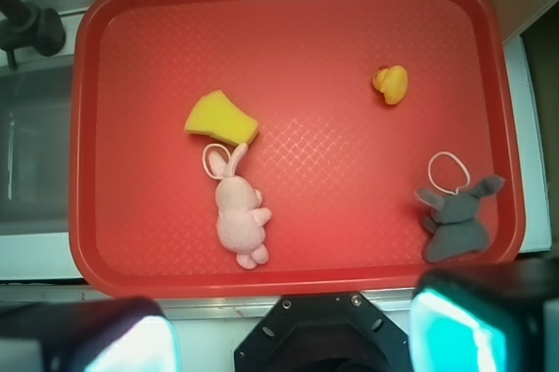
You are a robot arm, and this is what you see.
Input: If I tell you to grab whichever is farther right in the image, which do you take, the gray animal or the yellow sponge wedge?
Output: the gray animal
Input: If we want the yellow sponge wedge and the gray animal less likely to touch, which way should the gray animal be nudged sideways in the picture, left or right?
Output: right
Input: If you scatter-plot the objects' pixel coordinates on matplotlib's default y-up axes without inverting them, which of the gray animal or the yellow sponge wedge is plotted higher?
Output: the gray animal
